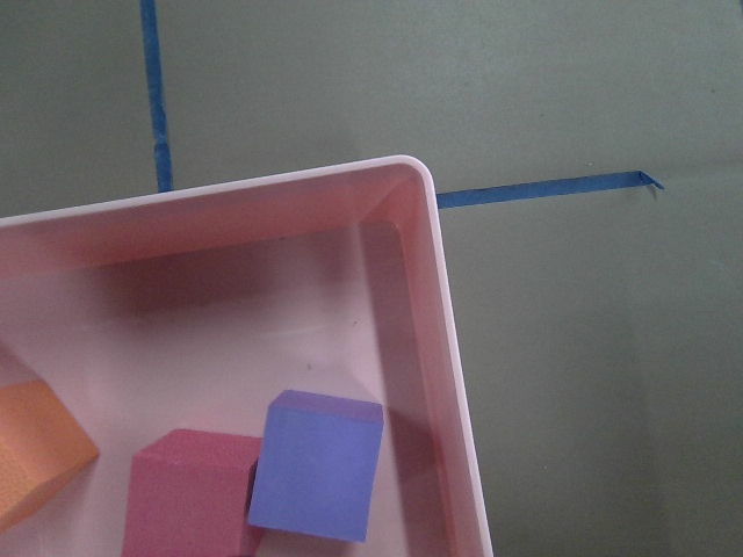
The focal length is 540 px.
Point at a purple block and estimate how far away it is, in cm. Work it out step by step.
Location: (320, 438)
Edges: (260, 456), (373, 473)
Size in pixels = √((373 − 260)² + (473 − 456)²) = 114 px
Physical size ≈ 5.9 cm
Distance from the camera = focal length × physical size ÷ size in pixels = 540 × 5.9 ÷ 114 = 27.9 cm
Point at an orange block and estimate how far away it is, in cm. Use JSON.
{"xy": [44, 446], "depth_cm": 29.9}
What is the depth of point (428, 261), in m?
0.27
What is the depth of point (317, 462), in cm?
27.4
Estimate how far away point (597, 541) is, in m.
0.33
